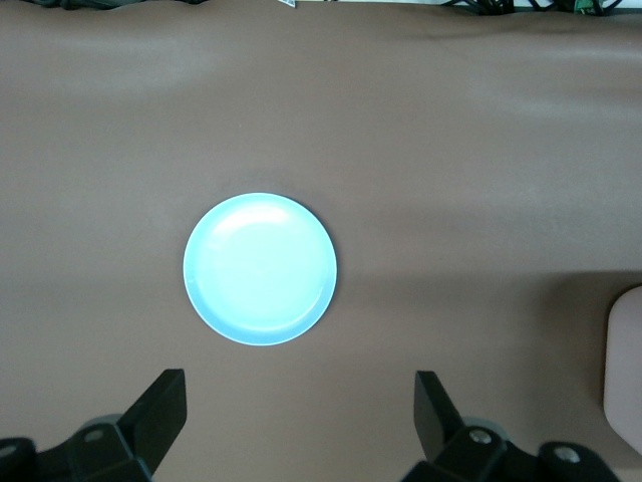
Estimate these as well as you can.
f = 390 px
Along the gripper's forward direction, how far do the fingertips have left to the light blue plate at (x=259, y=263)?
roughly 31.4 cm

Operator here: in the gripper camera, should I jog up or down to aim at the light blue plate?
up

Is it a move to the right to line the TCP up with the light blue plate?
no

